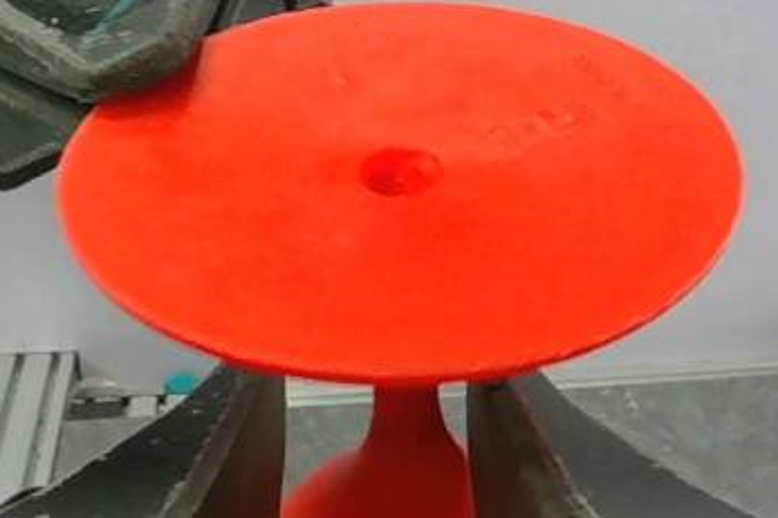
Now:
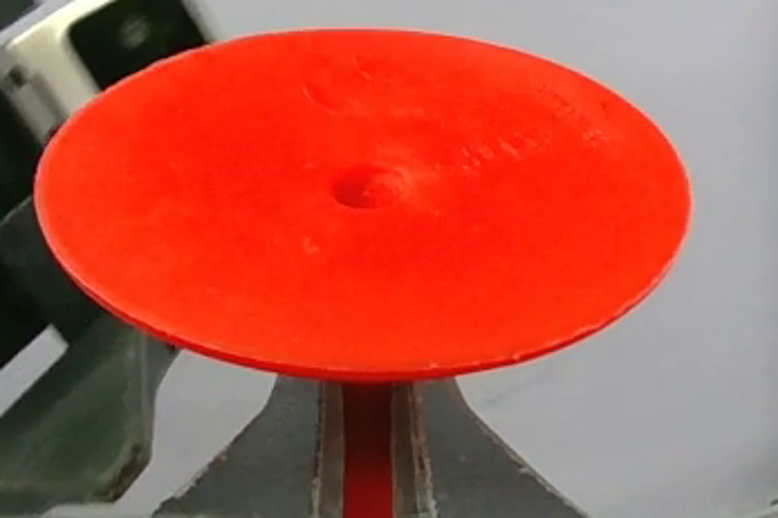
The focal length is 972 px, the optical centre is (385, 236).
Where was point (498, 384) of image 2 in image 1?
hidden
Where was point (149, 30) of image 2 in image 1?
moved
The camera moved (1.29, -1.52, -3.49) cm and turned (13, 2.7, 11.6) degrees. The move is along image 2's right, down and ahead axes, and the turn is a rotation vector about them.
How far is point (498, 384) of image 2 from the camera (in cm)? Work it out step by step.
Same point in image 1: hidden, so can't triangulate
Depth by eye: about 85.5 cm
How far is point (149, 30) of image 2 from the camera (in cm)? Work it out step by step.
Same point in image 1: it moved, so can't triangulate
Depth by eye: about 30.9 cm
